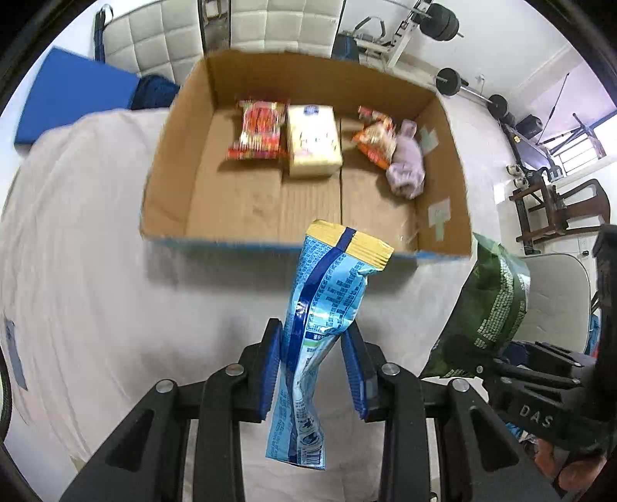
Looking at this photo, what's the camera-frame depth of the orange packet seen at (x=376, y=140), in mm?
About 270 mm

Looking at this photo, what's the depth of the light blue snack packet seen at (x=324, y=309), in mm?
About 102 mm

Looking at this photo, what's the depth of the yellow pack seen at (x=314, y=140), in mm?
About 266 mm

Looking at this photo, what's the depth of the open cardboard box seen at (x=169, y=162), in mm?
About 184 mm

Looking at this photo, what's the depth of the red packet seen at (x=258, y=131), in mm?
About 264 mm

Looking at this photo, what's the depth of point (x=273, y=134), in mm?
About 270 mm

